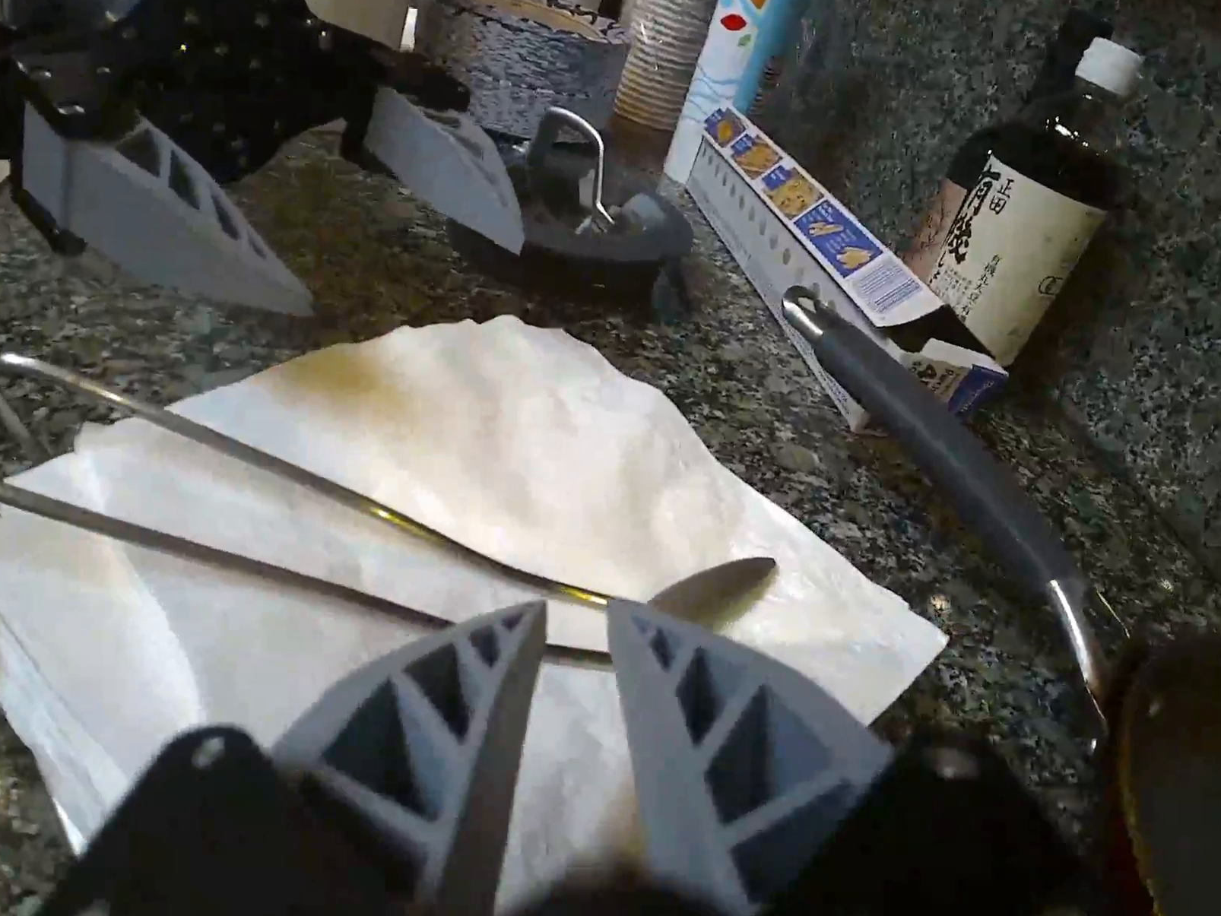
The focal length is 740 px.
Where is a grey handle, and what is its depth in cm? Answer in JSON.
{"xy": [987, 492], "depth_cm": 24.5}
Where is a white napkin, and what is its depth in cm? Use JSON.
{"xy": [500, 430], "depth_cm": 21.4}
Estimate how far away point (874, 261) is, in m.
0.362
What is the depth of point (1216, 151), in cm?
35.2
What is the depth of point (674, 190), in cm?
60.0
